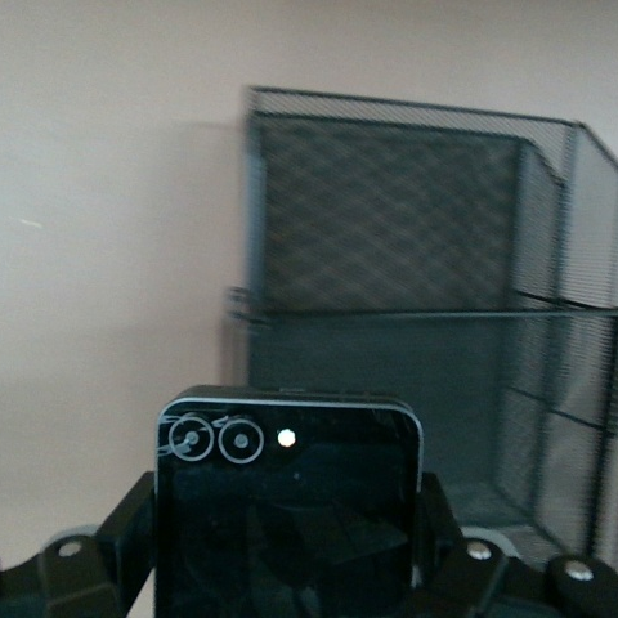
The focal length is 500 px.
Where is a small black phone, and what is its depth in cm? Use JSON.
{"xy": [287, 489], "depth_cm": 14.0}
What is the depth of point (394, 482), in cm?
13.9
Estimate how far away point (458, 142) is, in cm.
41.7
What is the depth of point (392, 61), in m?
0.397
